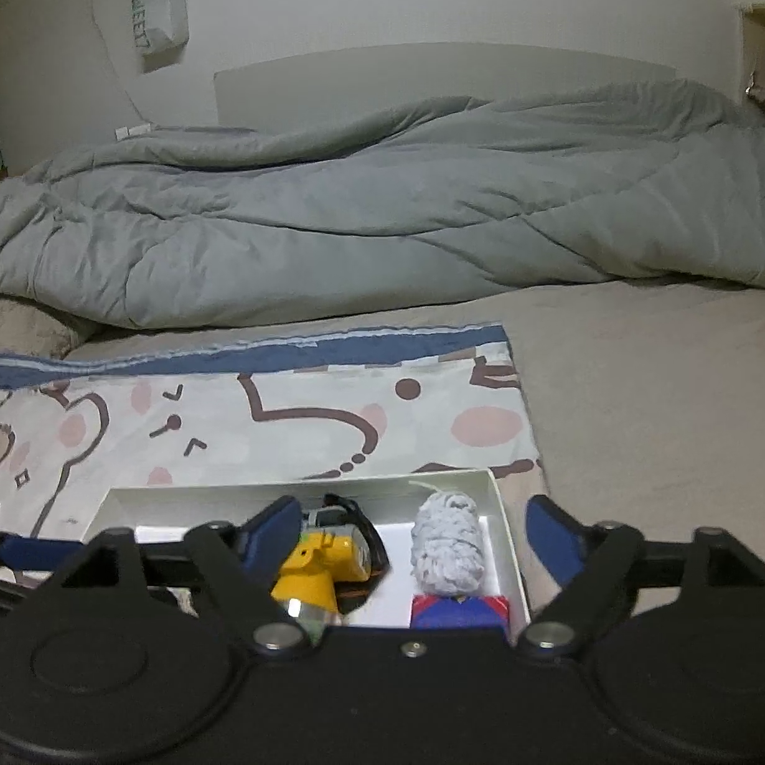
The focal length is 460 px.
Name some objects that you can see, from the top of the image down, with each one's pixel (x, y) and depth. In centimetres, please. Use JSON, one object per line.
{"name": "white box", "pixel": [393, 503], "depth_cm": 33.4}
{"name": "white yarn bundle", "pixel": [447, 554], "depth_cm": 27.7}
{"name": "blue and red box", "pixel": [427, 612], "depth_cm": 26.2}

